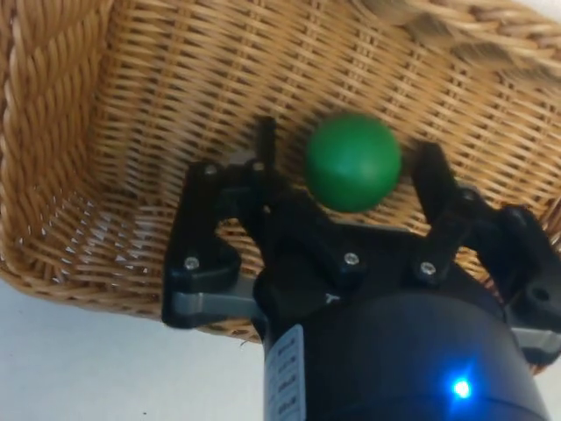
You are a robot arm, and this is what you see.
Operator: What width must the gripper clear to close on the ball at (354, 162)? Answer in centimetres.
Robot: 4.2 cm.
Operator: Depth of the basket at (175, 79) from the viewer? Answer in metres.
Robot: 0.233 m.
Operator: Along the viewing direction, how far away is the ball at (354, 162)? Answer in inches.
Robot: 8.8 in.
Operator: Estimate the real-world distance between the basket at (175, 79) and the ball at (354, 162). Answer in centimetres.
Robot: 8.6 cm.
